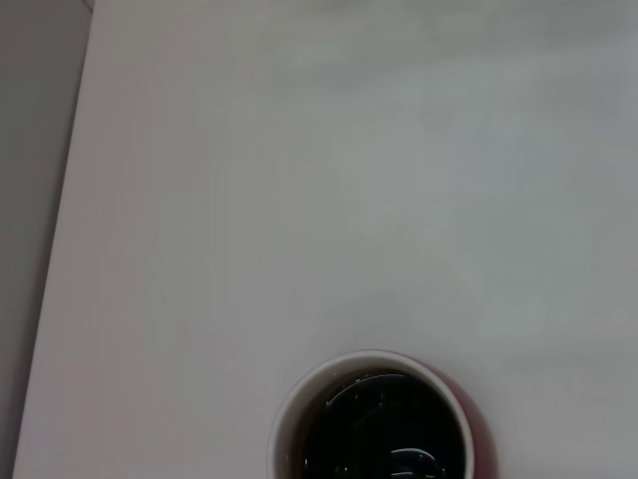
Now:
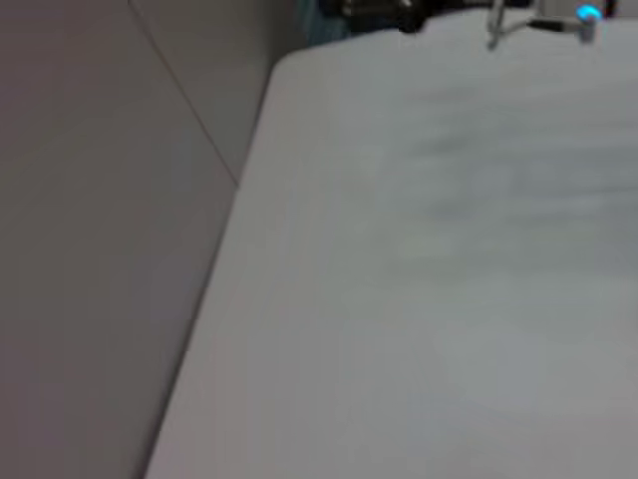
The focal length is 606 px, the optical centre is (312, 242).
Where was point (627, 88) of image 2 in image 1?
out of view
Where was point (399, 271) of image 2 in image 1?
[263, 71]
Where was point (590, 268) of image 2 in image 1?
[469, 36]
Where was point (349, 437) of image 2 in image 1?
[233, 264]
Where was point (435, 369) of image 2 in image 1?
[314, 177]
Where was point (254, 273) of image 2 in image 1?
[96, 97]
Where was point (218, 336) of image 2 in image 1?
[69, 178]
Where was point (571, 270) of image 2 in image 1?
[449, 41]
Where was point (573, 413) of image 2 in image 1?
[458, 199]
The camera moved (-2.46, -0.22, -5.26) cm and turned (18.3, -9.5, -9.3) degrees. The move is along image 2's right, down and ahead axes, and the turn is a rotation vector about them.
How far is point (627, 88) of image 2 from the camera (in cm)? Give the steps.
Same point in image 1: out of view, so can't triangulate
Depth by eye ≈ 55.2 cm
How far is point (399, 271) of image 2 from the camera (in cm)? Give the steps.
Same point in image 1: (263, 71)
Lens distortion: small
With the camera's turn undone = (263, 71) rotated by (-18.3, 9.5, 9.3) degrees = (376, 271)
Shift in x = 376 - 399 = -23 px
Pixels from centre = 376 - 312 = 64 px
Depth = (focal length · move right - pixels from centre · move ahead) / shift = (606 · (-2.46) - 64 · (-5.26)) / (-23) = (-1490.76 - (-336.64)) / (-23) = -1154.12 / (-23) = 50.2 cm
